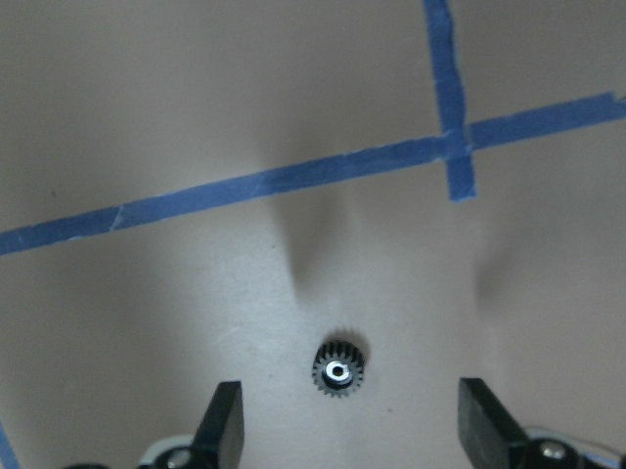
The camera sees the surface at [386, 424] at a depth of 0.203 m.
The camera sees the surface at [403, 372] at a depth of 0.195 m.
In this photo, of the surface at [182, 438] and the surface at [266, 206], the more distant one is the surface at [182, 438].
The bearing gear at pixel [338, 371] has a depth from the camera of 0.193 m.
A string stretched from the bearing gear at pixel [338, 371] to the surface at [22, 126] would measure 0.165 m.
Measured point to point, the surface at [266, 206] and the surface at [417, 403] are 0.107 m apart.
The surface at [22, 126] appears at a camera distance of 0.184 m.
The depth of the surface at [417, 403] is 0.198 m.
